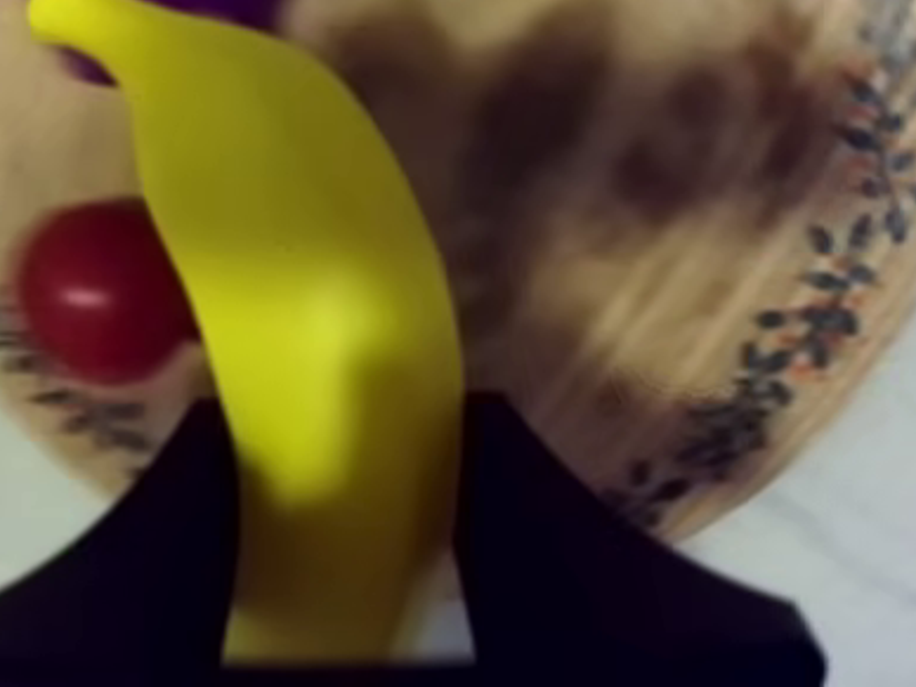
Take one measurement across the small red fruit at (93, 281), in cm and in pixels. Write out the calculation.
Real size ~ 4.9 cm
Endpoints: (66, 211), (133, 380)
Size in the image = sqrt((133 - 66)**2 + (380 - 211)**2) = 182 px
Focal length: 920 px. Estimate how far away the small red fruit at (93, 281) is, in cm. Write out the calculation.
Distance from the camera = focal length * real size / size in the image = 920 * 4.9 / 182 = 24.8 cm
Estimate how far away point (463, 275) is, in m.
0.248
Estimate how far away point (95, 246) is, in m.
0.229
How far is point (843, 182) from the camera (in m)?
0.206
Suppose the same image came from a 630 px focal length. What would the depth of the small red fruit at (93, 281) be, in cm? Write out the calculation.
Distance from the camera = focal length * real size / size in the image = 630 * 4.9 / 182 = 17.0 cm
